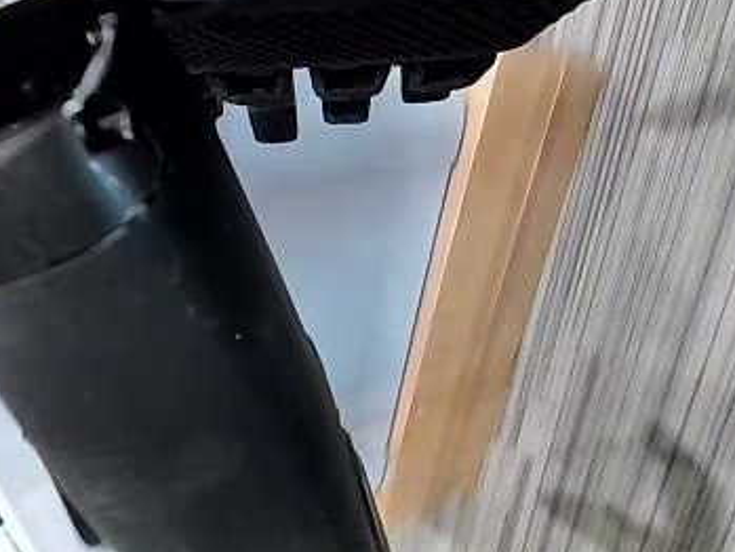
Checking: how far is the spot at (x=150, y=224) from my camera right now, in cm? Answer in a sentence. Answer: From the viewpoint of this photo, the spot at (x=150, y=224) is 6.2 centimeters away.
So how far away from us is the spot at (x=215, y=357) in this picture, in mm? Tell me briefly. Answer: The spot at (x=215, y=357) is at a depth of 71 millimeters.
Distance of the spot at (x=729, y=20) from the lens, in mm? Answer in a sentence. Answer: The range from the camera to the spot at (x=729, y=20) is 605 millimeters.
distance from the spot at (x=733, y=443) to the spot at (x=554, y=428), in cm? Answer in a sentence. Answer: The vector from the spot at (x=733, y=443) to the spot at (x=554, y=428) has a length of 16.7 centimeters.
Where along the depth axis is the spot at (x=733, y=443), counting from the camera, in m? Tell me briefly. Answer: The spot at (x=733, y=443) sits 0.622 meters from the camera.
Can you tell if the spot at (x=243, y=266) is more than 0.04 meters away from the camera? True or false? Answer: True
